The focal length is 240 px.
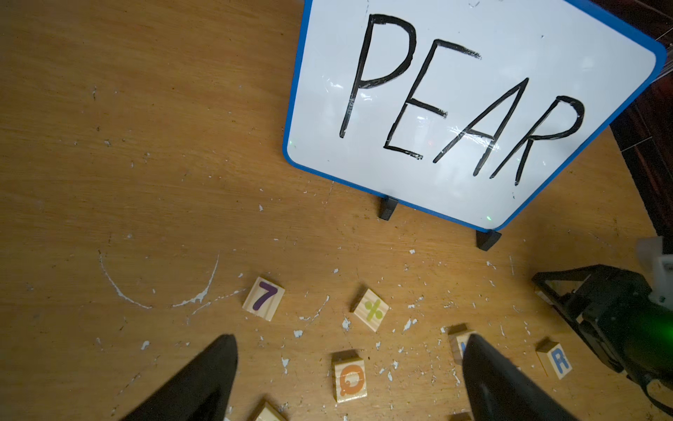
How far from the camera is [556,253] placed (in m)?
0.37

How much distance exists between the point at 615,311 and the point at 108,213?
0.49 metres

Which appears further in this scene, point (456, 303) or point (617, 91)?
point (456, 303)

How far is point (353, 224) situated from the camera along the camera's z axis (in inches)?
11.42

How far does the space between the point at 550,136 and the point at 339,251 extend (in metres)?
0.24

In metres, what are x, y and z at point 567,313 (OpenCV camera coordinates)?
(0.240, 0.101, 0.249)

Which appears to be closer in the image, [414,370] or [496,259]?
[414,370]

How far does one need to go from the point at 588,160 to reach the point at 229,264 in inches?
27.42

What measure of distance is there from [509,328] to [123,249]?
44.2 cm

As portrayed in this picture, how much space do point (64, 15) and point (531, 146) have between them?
1.775 feet

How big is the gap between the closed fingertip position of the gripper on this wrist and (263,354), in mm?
163

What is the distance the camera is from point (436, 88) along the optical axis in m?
0.22

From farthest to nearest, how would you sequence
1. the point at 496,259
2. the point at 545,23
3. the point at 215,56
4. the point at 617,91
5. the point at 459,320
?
1. the point at 496,259
2. the point at 215,56
3. the point at 459,320
4. the point at 617,91
5. the point at 545,23

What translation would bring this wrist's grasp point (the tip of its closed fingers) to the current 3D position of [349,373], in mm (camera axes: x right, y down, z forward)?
(8, 94, 129)

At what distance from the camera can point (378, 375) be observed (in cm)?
24.2

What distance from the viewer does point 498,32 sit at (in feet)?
0.62

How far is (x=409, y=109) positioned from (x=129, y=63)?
32.8 centimetres

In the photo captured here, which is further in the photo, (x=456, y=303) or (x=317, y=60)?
(x=456, y=303)

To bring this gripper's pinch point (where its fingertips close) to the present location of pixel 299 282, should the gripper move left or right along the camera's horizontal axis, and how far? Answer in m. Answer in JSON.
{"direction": "left", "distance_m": 0.044}

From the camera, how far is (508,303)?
0.32m

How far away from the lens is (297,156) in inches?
10.47

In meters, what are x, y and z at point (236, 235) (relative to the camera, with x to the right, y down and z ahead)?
(-0.110, 0.024, 0.248)

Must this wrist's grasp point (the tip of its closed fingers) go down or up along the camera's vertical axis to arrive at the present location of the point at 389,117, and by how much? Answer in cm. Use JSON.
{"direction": "up", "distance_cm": 13.9}

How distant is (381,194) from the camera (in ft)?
0.95

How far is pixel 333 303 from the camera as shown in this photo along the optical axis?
253mm

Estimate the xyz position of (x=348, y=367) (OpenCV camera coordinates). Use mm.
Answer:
(8, 140, 226)

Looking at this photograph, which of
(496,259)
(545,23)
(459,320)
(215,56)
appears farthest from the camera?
(496,259)
